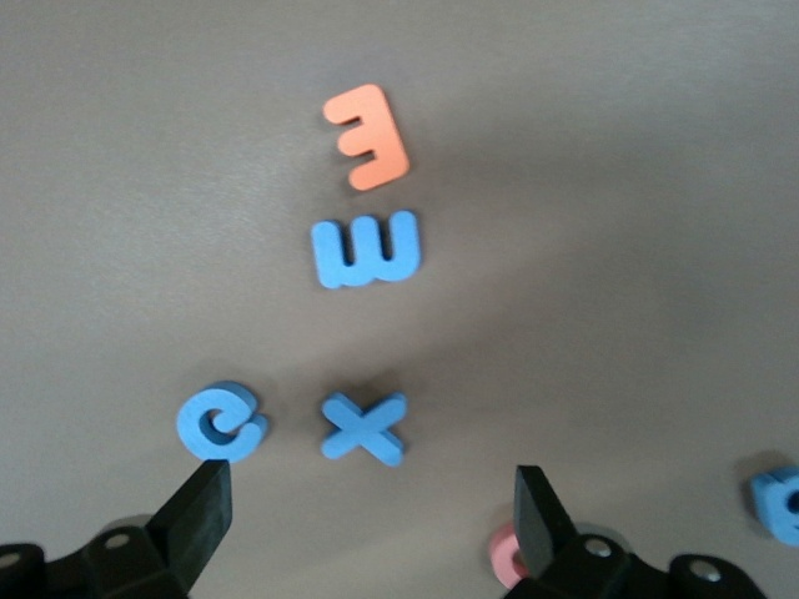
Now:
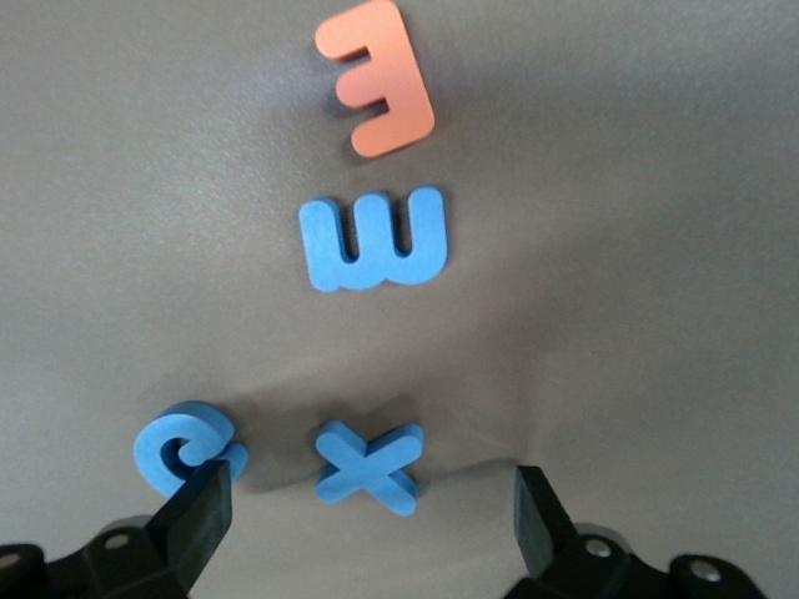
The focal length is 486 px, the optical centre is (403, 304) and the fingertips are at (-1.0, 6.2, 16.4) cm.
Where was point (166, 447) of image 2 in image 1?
[203, 417]
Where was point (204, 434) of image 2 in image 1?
[234, 405]
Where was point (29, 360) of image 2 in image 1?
[93, 351]
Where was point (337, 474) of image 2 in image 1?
[339, 433]
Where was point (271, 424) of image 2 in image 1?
[288, 395]
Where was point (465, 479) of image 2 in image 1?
[440, 435]
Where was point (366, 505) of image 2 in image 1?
[363, 459]
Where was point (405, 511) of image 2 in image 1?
[393, 462]
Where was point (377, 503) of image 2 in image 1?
[371, 456]
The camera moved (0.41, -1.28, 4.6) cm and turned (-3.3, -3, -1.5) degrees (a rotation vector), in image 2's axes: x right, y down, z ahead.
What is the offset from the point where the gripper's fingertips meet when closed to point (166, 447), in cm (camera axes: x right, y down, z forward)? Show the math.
Match in image 1: (203, 417)
Lens distortion: small
Corrected for the turn = (203, 417) rotated by (3.3, 3, 1.5) degrees = (232, 381)
Shift in x = 232 − 166 = 66 px
Pixels from centre = 232 − 403 = -171 px
Depth = (focal length × move right − pixels from centre × move ahead) ÷ shift = (486 × 0.41 − (-171) × 4.6) ÷ 66 = (199.26 − (-786.6)) ÷ 66 = 985.86 ÷ 66 = 14.9 cm
Right of the camera = (x − centre x) × depth ÷ focal length = (166 − 403) × 14.9 ÷ 486 = -7.3 cm
Down from the camera = (y − centre y) × depth ÷ focal length = (447 − 304) × 14.9 ÷ 486 = 4.4 cm
Offset = (right, down, depth) − fingertips = (-7.3, 4.4, 14.9) − (-1.0, 6.2, 16.4) = (-6.3, -1.8, -1.5) cm
If I closed now, would that point be between the fingertips? no
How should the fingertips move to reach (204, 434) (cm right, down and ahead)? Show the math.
Match in image 1: (234, 405)
Lens distortion: small
Corrected for the turn = (234, 405) rotated by (3.3, 3, 1.5) degrees = (261, 371)
Shift in y = 371 − 434 = -63 px
Pixels from centre = 371 − 304 = 67 px
Depth = (focal length × move down − pixels from centre × move ahead) ÷ shift = (486 × (-1.28) − 67 × 4.6) ÷ (-63) = (-622.08 − 308.2) ÷ (-63) = -930.28 ÷ (-63) = 14.8 cm
Right of the camera = (x − centre x) × depth ÷ focal length = (204 − 403) × 14.8 ÷ 486 = -6.1 cm
Down from the camera = (y − centre y) × depth ÷ focal length = (434 − 304) × 14.8 ÷ 486 = 4.0 cm
Offset = (right, down, depth) − fingertips = (-6.1, 4.0, 14.8) − (-1.0, 6.2, 16.4) = (-5.1, -2.2, -1.6) cm
If I closed now, would that point be between the fingertips? no
